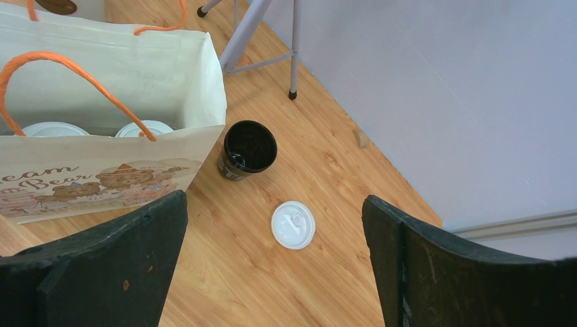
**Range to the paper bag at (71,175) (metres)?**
roughly 0.285 m

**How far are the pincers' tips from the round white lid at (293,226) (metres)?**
roughly 0.437 m

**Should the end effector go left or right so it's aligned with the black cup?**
left

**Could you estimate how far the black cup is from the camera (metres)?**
roughly 0.547 m

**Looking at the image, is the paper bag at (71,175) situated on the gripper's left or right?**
left

